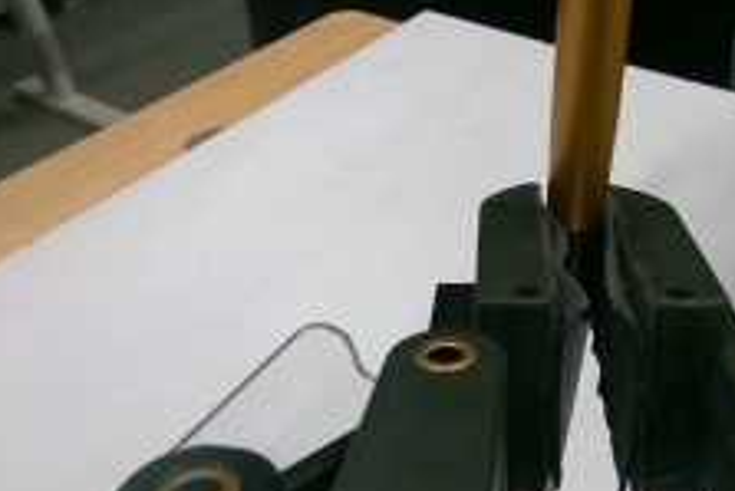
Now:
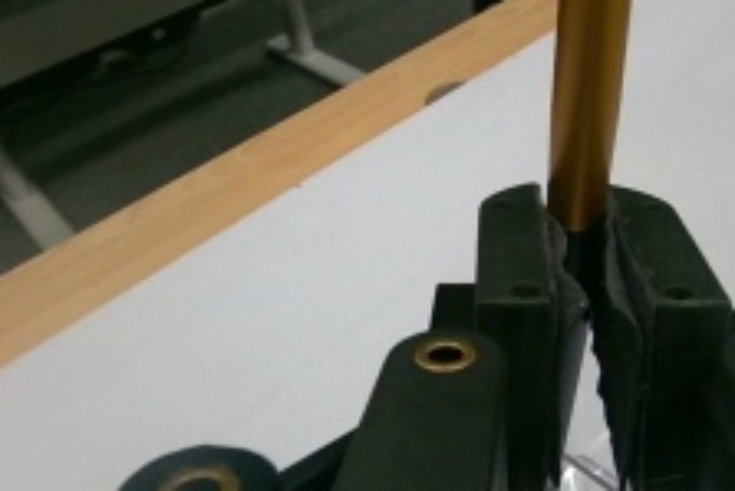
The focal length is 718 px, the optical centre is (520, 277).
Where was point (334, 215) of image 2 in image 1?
[75, 274]
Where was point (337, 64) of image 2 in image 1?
[105, 108]
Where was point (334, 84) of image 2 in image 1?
[94, 130]
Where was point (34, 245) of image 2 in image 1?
out of view
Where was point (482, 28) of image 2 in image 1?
[245, 72]
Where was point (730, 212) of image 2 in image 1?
hidden
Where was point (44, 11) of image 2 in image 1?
out of view
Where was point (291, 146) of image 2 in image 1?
[26, 201]
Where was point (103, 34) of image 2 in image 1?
out of view
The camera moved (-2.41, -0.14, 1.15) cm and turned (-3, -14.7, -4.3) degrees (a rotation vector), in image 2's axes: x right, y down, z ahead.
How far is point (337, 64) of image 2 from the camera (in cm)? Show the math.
Same point in image 1: (105, 108)
Lens distortion: small
Without the rotation = (105, 108) rotated by (3, 14.7, 4.3) degrees = (333, 65)
Disparity in x = 333 − 337 = -4 px, too small to triangulate
Depth ≈ 180.7 cm
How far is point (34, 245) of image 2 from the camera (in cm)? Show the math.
Same point in image 1: out of view, so can't triangulate
Depth ≈ 146.3 cm
